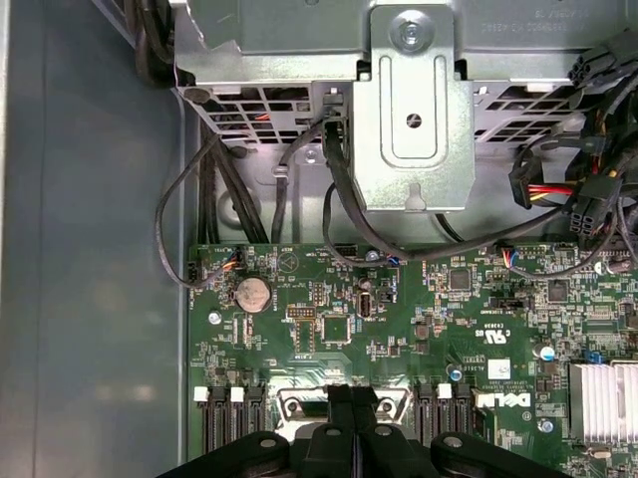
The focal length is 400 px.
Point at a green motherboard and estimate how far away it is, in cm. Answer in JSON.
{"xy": [469, 348], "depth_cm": 23.3}
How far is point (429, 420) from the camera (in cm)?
22.7
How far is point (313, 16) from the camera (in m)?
0.159
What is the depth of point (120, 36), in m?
0.164
